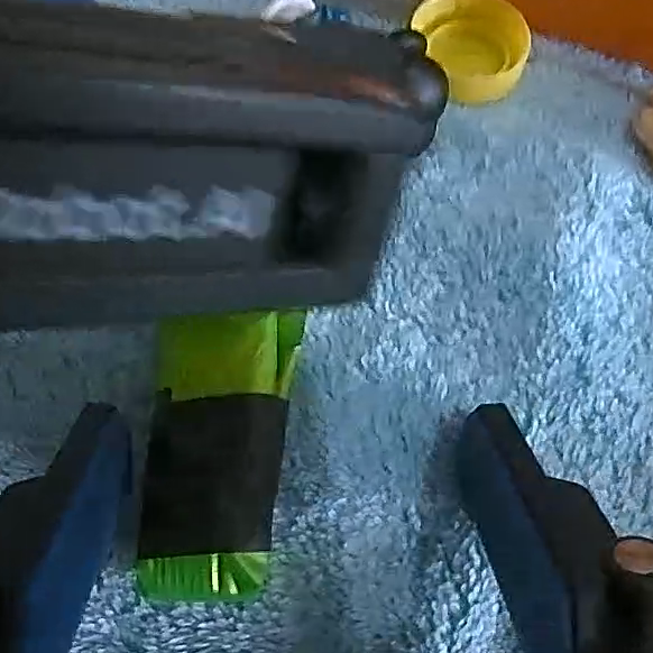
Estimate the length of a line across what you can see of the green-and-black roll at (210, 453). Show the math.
Real span: about 2.4 cm
Endpoints: (146, 446), (282, 462)
Span in pixels = sqrt((282 - 146)^2 + (462 - 446)^2) = 137 px
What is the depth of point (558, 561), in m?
0.07
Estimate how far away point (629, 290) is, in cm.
13.2
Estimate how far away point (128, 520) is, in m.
0.12
